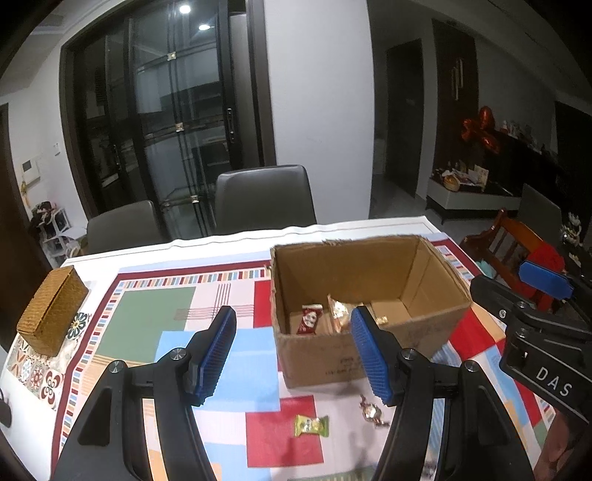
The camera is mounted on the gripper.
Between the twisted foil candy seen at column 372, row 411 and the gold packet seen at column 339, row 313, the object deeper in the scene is the gold packet.
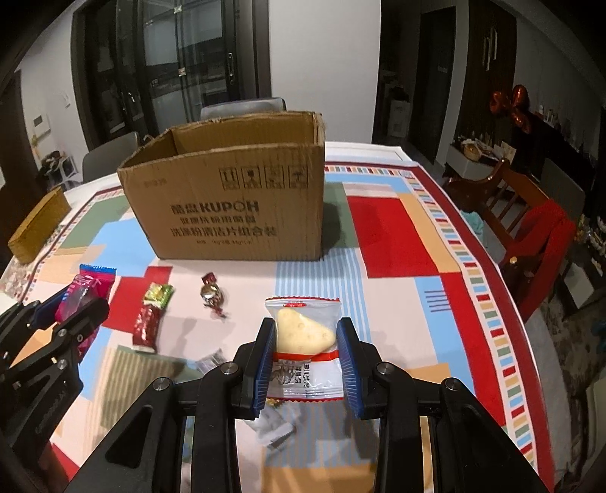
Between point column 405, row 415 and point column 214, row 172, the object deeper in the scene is point column 214, row 172.
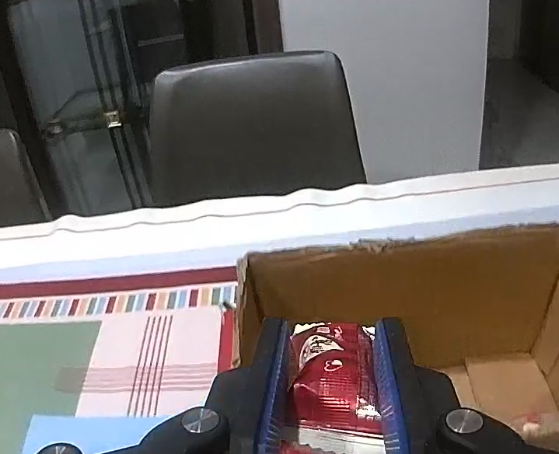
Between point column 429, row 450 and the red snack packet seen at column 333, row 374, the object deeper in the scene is the red snack packet seen at column 333, row 374.
